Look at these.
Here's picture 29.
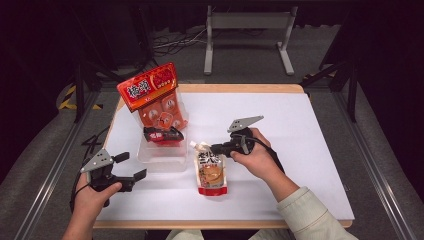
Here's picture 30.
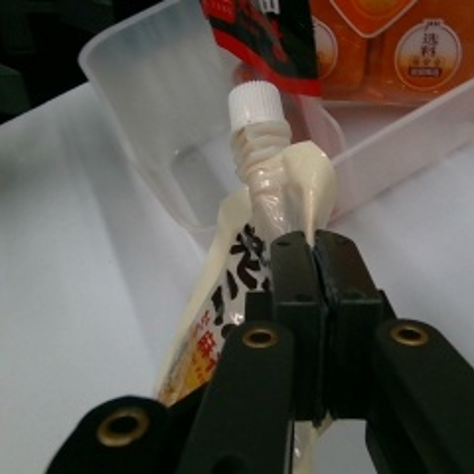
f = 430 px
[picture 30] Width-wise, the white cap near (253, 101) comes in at 0.020 m.
